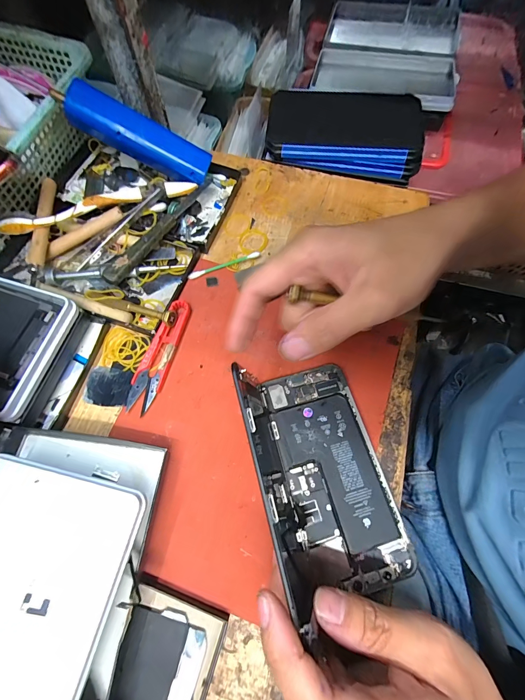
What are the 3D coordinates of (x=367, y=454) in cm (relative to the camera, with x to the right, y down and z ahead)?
(8.0, 8.0, 23.9)

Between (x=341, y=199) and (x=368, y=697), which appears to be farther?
(x=341, y=199)

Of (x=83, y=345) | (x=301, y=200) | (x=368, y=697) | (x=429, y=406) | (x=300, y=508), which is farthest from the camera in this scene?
(x=429, y=406)

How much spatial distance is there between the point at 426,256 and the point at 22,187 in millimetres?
349

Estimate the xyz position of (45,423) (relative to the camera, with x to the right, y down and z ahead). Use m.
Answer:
(-0.174, 0.059, 0.251)

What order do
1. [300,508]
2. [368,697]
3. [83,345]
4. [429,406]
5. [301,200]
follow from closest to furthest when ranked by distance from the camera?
[368,697]
[300,508]
[83,345]
[301,200]
[429,406]

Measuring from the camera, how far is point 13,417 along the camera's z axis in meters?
0.224

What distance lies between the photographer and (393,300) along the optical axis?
6.73 inches

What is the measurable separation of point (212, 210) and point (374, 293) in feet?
0.754

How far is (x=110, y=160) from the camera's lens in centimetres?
34.7

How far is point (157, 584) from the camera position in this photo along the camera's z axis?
0.687 ft

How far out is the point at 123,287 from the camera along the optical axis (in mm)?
296

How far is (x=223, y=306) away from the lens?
29.2 cm

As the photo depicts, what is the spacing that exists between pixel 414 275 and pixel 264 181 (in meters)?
0.246

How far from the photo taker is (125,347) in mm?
276

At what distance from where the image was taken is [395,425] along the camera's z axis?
259mm

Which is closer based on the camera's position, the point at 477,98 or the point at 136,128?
the point at 136,128

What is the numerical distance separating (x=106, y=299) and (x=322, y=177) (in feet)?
0.865

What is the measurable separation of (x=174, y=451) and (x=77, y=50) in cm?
39.9

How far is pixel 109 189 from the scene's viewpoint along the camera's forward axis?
1.107 feet

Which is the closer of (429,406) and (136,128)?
(136,128)

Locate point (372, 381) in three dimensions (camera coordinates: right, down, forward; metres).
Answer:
(0.094, 0.027, 0.269)

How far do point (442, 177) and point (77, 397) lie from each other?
19.07 inches
